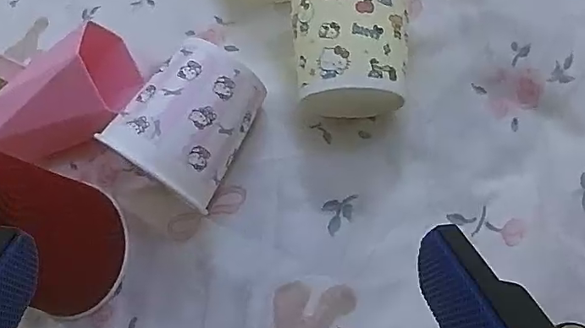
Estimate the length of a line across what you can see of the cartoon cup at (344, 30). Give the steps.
Actual span ≈ 5.6 cm
Endpoints: (292, 30), (407, 30)
Apparent span = 407 - 292 = 115 px
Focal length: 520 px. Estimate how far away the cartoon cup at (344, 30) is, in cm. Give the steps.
Depth = focal length × actual span / apparent span = 520 × 5.6 / 115 = 25.3 cm
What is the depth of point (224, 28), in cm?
33.3
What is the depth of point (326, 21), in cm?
23.7
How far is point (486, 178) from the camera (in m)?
0.223
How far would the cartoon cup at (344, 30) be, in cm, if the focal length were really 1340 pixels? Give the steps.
Depth = focal length × actual span / apparent span = 1340 × 5.6 / 115 = 65.3 cm
